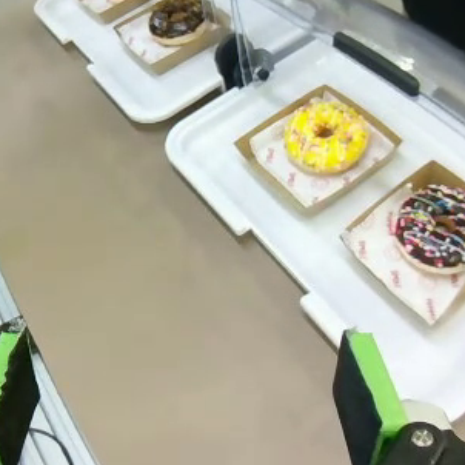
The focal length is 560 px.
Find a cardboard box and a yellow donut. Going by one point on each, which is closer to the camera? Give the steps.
Cardboard box: at (157, 57), depth: about 79.9 cm
Yellow donut: at (325, 133), depth: about 60.5 cm
Depths: 60.5 < 79.9
Closer to the camera: yellow donut
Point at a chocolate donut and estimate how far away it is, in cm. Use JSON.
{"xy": [441, 225], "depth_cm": 48.3}
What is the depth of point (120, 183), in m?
0.682
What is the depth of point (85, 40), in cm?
88.6
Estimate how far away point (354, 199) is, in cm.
56.3
